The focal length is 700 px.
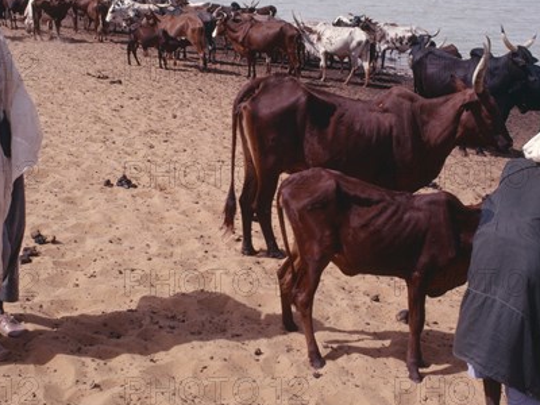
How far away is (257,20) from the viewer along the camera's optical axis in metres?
17.5

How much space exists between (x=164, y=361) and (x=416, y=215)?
181 cm

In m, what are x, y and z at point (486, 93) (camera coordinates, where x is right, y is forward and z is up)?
(1.78, 5.83, 0.89)

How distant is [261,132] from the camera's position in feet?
19.6

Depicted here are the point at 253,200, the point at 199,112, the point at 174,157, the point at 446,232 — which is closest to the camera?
the point at 446,232

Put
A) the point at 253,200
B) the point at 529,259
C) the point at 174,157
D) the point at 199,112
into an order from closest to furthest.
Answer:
1. the point at 529,259
2. the point at 253,200
3. the point at 174,157
4. the point at 199,112

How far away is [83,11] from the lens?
22433 mm

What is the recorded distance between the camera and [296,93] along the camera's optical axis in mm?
5921

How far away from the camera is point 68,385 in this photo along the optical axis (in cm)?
405

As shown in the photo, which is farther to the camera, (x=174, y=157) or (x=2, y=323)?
(x=174, y=157)

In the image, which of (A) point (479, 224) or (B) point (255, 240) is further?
(B) point (255, 240)

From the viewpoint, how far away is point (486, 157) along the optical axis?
38.1 feet

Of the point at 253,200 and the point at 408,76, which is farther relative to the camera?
the point at 408,76

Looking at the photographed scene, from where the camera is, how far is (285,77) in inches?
239

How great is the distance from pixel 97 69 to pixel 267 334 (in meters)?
11.5

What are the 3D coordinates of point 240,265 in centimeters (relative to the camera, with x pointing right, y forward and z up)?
(-25, 593, -53)

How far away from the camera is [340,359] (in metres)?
4.62

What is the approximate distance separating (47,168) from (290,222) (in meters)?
4.28

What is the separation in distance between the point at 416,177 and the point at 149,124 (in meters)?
5.33

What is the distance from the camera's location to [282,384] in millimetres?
4277

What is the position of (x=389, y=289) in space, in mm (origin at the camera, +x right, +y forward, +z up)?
(988, 5830, -721)

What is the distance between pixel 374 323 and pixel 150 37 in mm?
13363

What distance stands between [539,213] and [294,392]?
1732mm
